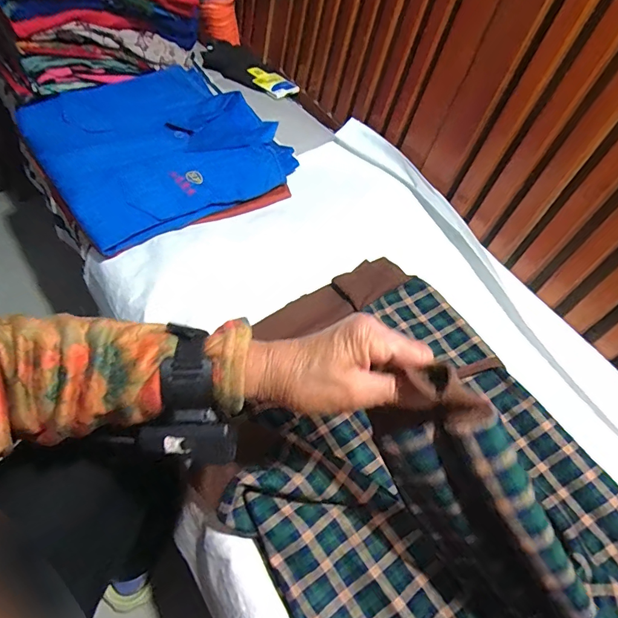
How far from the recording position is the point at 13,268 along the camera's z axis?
1167 mm

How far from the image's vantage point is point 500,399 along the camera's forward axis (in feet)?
1.68

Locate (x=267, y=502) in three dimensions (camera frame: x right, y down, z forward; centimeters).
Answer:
(-3.9, 17.9, 39.1)

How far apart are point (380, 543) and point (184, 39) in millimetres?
860

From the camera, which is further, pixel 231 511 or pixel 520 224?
pixel 520 224

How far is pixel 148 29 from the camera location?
2.478 ft

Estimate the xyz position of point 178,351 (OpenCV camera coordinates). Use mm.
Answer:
(-93, 30, 299)

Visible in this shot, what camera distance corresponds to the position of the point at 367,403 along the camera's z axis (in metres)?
0.29

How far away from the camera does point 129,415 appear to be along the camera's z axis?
301 mm

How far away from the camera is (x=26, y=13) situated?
2.004ft

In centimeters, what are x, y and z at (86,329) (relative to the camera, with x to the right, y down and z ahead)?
(-15.8, 1.5, 29.6)

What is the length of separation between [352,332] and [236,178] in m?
0.43

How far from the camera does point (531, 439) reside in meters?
0.48

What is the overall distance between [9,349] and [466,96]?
1.975 ft

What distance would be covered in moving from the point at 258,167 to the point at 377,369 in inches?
18.12

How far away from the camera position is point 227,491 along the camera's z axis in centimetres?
38.3

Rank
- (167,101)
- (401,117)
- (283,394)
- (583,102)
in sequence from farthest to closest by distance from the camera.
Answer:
(167,101) → (401,117) → (583,102) → (283,394)

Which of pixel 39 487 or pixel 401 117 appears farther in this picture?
pixel 401 117

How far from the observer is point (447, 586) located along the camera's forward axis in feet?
1.26

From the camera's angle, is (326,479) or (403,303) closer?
(326,479)

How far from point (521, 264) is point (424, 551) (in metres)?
0.39

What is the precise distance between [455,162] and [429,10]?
201 millimetres

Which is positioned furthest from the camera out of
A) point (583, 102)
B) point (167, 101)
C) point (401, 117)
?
point (167, 101)
